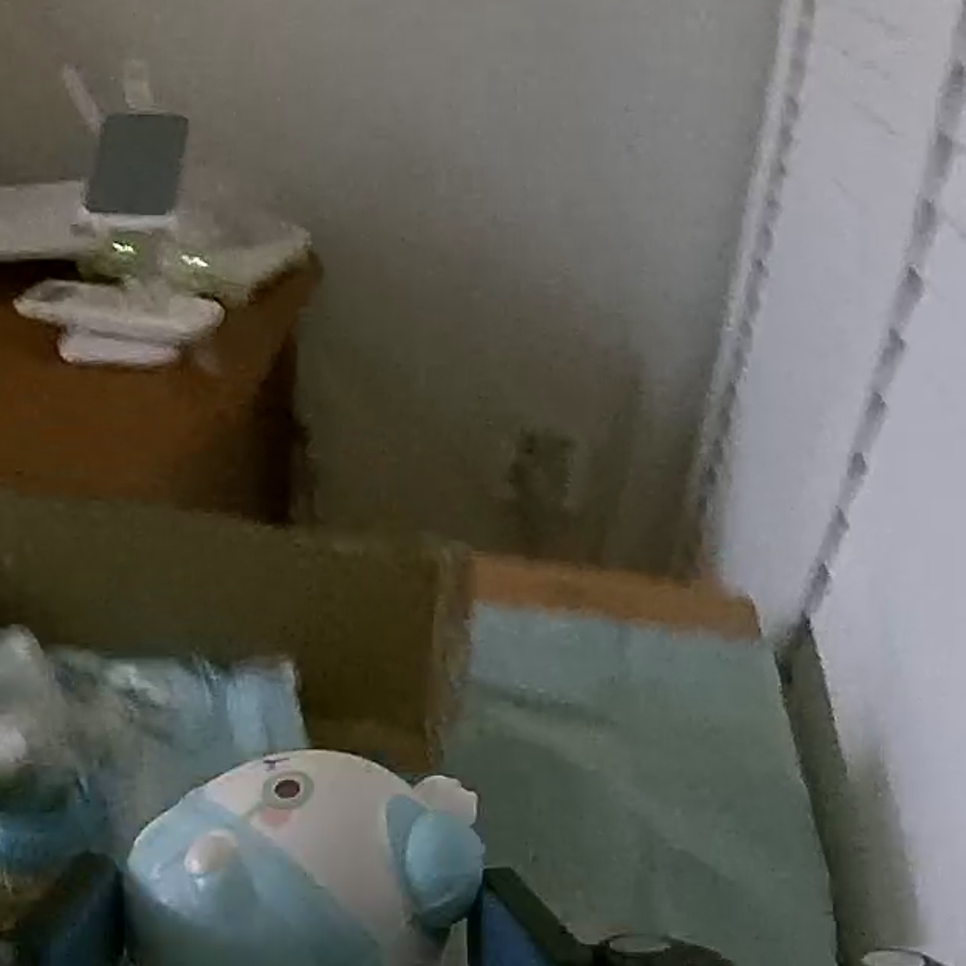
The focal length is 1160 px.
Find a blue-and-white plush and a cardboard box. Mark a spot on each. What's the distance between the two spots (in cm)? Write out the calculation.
Blue-and-white plush: at (299, 897), depth ~ 11.9 cm
Cardboard box: at (367, 616), depth ~ 33.0 cm
Difference across the image ~ 3.5 cm
Depth difference = 33.0 - 11.9 = 21.1 cm
Total distance = sqrt(difference across the image**2 + depth difference**2) = sqrt(3.5**2 + 21.1**2) = 21.4 cm
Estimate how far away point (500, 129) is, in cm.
82.0
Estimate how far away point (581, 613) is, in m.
0.414
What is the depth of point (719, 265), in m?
0.843
